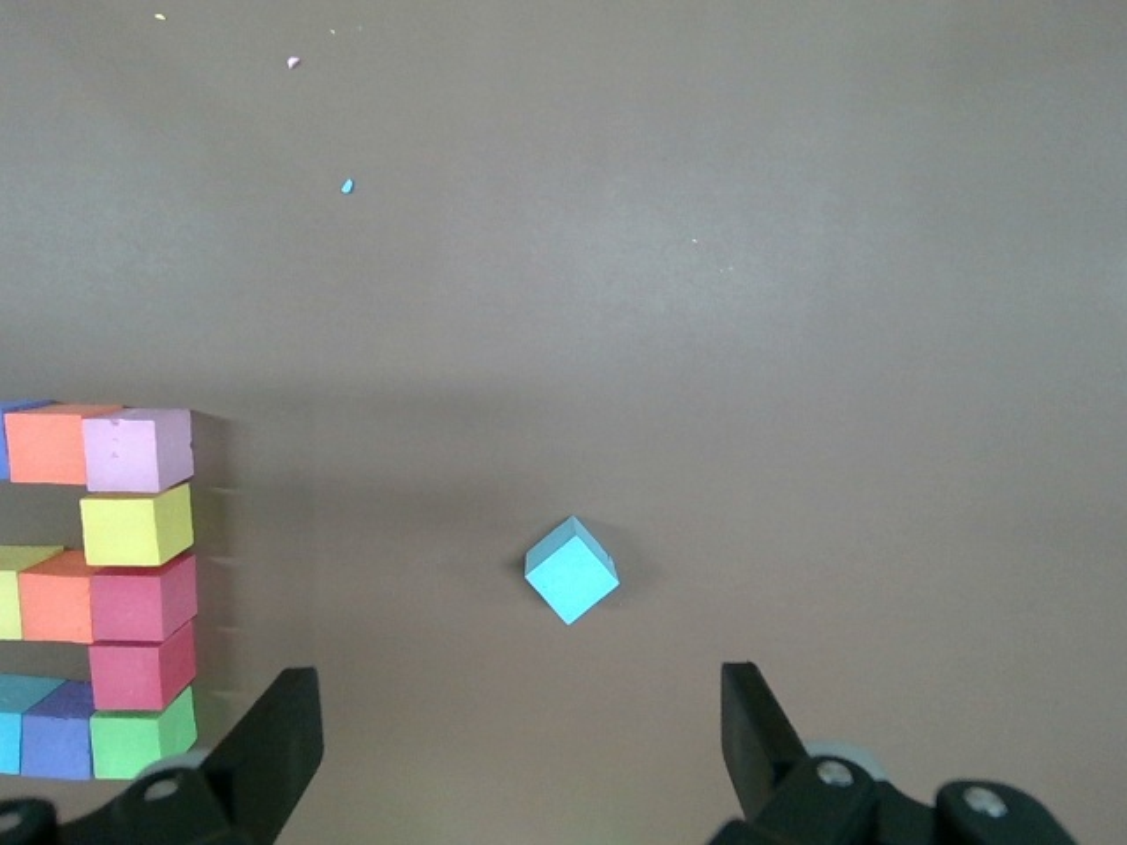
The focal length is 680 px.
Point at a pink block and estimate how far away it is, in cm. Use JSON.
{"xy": [138, 602], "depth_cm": 58.2}
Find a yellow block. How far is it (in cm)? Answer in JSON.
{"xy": [131, 529], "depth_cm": 57.0}
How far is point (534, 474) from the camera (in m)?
0.632
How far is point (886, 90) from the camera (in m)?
0.586
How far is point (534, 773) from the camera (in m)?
0.678
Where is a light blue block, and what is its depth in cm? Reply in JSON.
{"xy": [569, 567], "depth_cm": 58.3}
